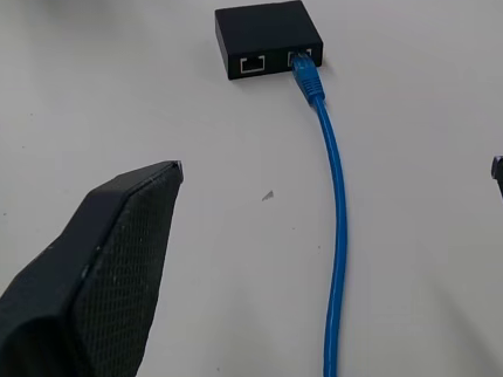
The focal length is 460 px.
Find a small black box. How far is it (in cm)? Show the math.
Location: (260, 38)
Edge pixels: (219, 45), (316, 31)
Size in pixels = sqrt((316 - 219)^2 + (45 - 31)^2) = 98 px
Real size: about 5.9 cm
Depth = focal length * real size / size in pixels = 460 * 5.9 / 98 = 27.7 cm
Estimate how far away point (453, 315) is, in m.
0.181
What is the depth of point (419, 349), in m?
0.174
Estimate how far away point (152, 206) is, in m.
0.085
